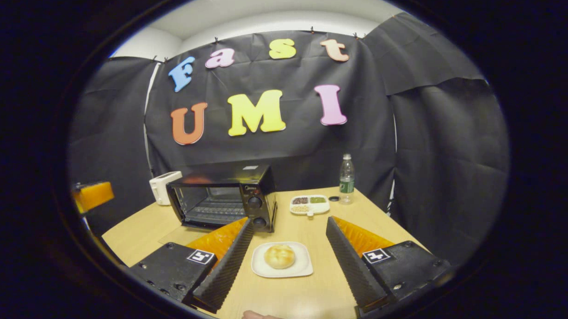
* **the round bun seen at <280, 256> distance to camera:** 26 cm
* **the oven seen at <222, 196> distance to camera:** 62 cm
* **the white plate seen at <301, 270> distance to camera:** 24 cm
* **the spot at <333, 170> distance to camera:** 88 cm
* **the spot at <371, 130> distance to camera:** 84 cm
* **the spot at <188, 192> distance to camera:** 46 cm
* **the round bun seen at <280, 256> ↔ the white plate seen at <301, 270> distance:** 6 cm
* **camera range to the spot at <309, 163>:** 88 cm
